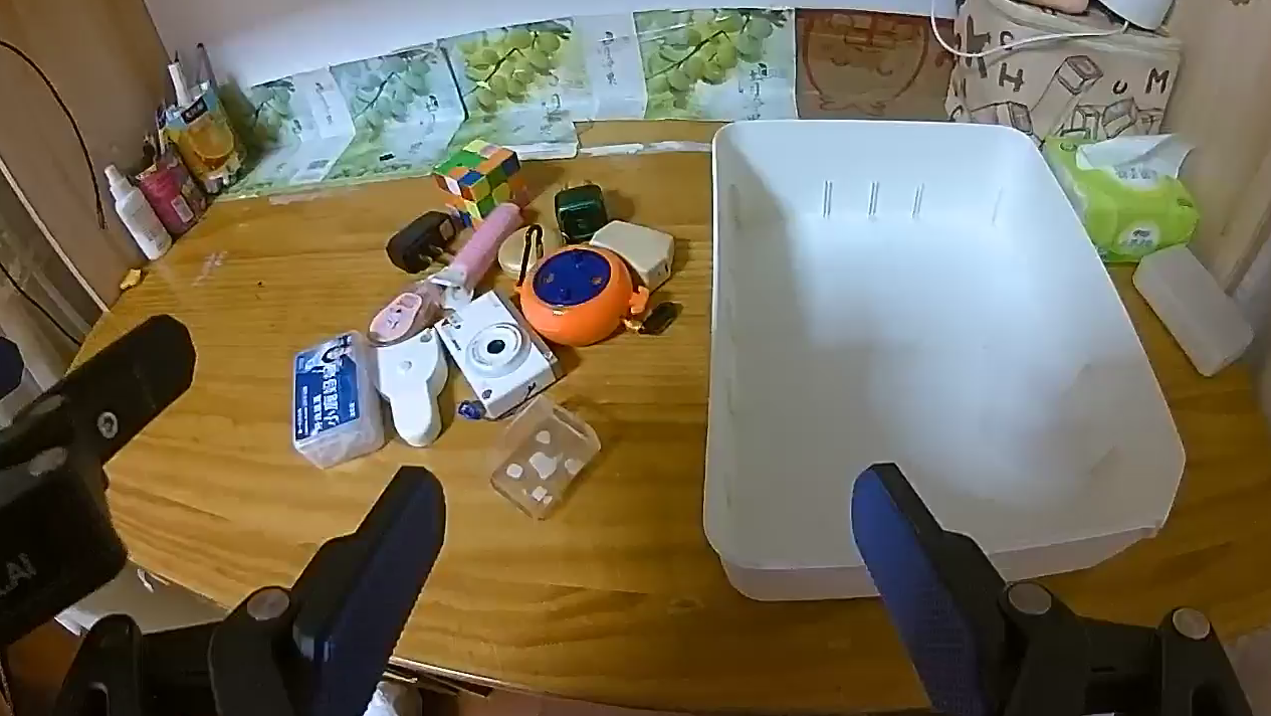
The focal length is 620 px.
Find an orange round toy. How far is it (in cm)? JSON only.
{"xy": [577, 297], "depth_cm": 39.7}
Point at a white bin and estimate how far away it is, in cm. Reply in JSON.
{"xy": [917, 306], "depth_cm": 40.2}
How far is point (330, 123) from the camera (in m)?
0.673
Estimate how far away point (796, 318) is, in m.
0.408
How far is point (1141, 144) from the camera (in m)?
0.352
